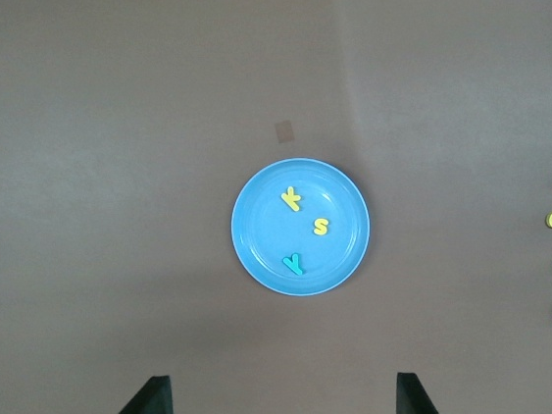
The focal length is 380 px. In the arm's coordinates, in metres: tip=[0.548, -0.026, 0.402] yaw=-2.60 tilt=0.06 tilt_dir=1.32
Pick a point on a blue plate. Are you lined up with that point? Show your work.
Blue plate: at (301, 243)
Where the gripper would land: (314, 244)
Gap right in the image: about -0.020 m
Gap up in the image: about 0.002 m
Image right, in the arm's axes = (cos(yaw), sin(yaw)) = (cos(-2.60), sin(-2.60)) = (-0.857, -0.516)
Image up, in the arm's axes = (-sin(yaw), cos(yaw)) = (0.516, -0.857)
Move = gap right * image right + gap up * image up = -0.020 * (-0.857, -0.516) + 0.002 * (0.516, -0.857) = (0.018, 0.009) m
Target = tip + move = (0.548, -0.026) + (0.018, 0.009) = (0.566, -0.017) m
Distance to move = sqrt(0.018^2 + 0.009^2) = 0.02012 m
Lined up (within 0.02 m)? 0.02012 >= 0.02, so no
